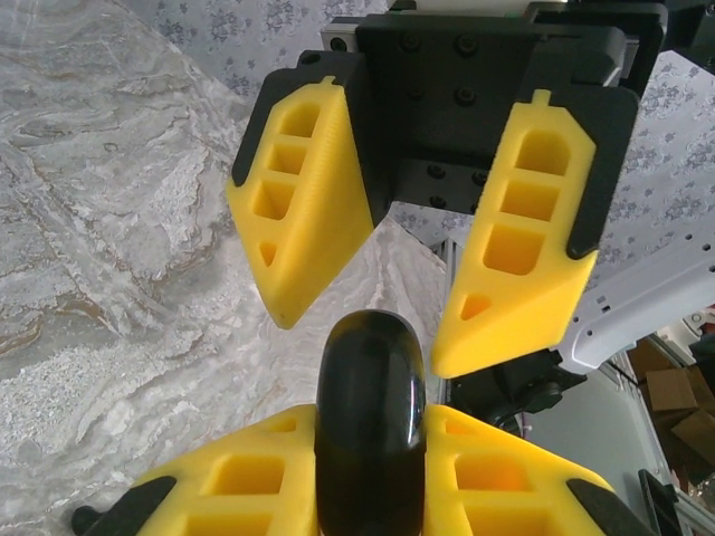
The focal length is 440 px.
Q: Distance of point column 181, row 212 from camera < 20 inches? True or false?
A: True.
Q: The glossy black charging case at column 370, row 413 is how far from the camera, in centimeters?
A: I'd estimate 7.1 centimeters.
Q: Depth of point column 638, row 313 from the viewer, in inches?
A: Maybe 15.2 inches.
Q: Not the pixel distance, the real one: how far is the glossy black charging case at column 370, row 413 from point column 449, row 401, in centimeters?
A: Straight line: 48.1 centimeters.
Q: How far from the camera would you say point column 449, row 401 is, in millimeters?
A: I'd estimate 521 millimeters.
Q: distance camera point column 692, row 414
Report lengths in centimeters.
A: Looks like 210.5 centimeters.
